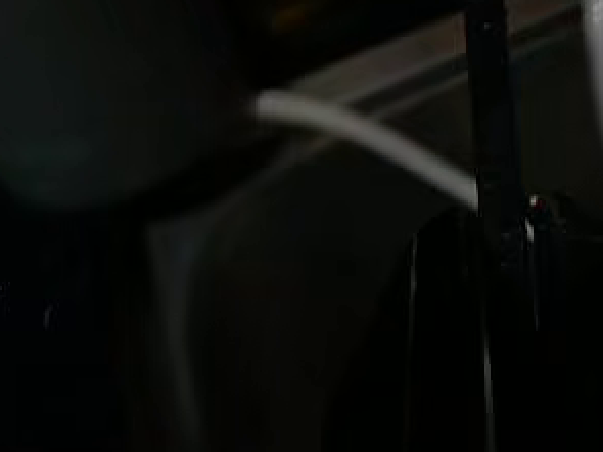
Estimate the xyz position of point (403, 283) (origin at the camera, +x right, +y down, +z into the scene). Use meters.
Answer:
(0.010, 0.006, 0.086)

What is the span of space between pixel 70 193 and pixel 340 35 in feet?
0.498

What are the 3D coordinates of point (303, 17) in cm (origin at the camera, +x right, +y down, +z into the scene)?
(0.1, -9.7, 38.4)

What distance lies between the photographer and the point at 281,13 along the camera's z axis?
0.376 m

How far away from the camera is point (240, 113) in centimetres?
36.9

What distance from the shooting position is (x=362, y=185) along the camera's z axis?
38.1 cm

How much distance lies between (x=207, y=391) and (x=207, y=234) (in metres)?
0.069

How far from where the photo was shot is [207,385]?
34.1 centimetres

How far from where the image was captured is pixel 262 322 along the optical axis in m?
0.381

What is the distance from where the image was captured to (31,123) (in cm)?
30.2

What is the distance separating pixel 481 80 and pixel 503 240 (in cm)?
2.8

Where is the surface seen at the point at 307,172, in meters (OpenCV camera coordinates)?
(0.003, -0.024, 0.375)

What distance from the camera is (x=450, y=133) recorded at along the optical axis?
1.274ft

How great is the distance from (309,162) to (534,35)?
119mm

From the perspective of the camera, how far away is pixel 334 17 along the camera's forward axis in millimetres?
399

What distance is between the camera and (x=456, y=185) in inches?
14.73
